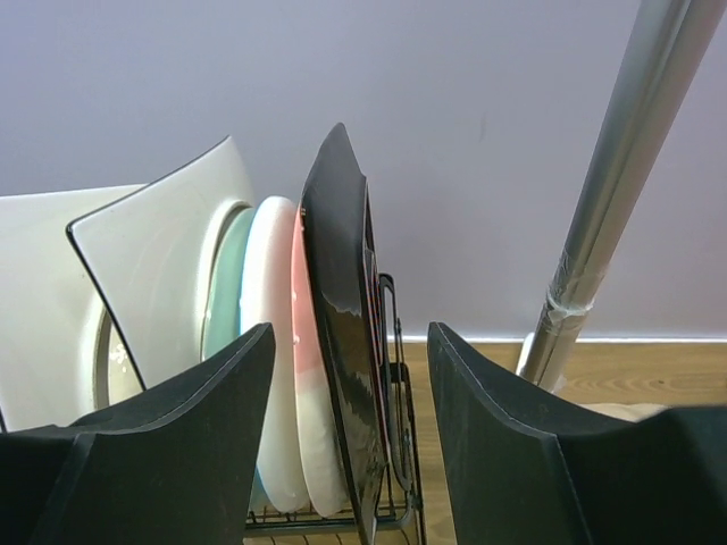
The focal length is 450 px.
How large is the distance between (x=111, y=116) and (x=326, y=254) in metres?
0.353

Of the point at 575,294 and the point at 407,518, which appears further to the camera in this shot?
the point at 407,518

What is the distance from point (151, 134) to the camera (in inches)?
16.62

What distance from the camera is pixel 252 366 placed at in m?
0.120

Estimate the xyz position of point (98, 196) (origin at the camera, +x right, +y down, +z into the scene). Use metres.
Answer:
(-0.139, -0.040, 0.229)

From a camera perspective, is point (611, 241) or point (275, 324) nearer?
point (611, 241)

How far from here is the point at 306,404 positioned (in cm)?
20.1

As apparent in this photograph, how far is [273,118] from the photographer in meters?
0.399

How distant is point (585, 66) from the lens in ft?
1.122

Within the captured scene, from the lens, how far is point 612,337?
598mm

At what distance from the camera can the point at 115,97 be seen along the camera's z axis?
15.56 inches

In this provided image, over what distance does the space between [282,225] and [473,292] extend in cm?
36.8

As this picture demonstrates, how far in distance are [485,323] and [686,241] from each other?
249 millimetres

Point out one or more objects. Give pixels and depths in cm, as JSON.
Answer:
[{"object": "dark end plate", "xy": [341, 284], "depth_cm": 18.5}]

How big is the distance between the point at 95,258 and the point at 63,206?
58 mm

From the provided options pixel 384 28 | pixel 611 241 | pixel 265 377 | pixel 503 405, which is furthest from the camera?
pixel 384 28

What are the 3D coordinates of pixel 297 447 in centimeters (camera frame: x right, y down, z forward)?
(-3.3, 8.2, 21.2)

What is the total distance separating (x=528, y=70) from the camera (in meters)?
0.348
